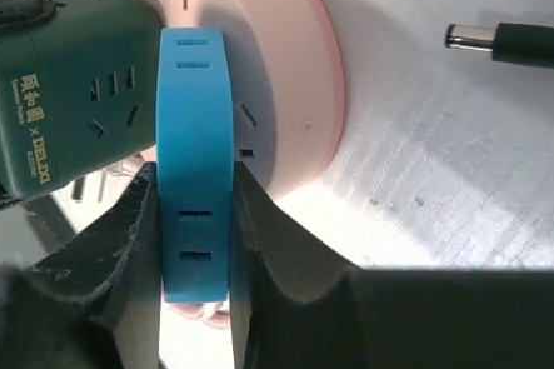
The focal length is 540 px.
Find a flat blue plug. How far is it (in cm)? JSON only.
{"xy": [194, 114], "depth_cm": 11.5}
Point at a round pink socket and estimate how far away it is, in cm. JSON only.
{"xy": [273, 50], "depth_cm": 14.5}
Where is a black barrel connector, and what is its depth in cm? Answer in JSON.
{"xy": [548, 48], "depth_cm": 10.4}
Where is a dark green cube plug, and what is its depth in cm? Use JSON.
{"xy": [48, 101], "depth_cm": 15.9}
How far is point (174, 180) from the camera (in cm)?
11.3
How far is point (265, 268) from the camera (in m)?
0.075
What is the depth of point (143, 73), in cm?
17.6
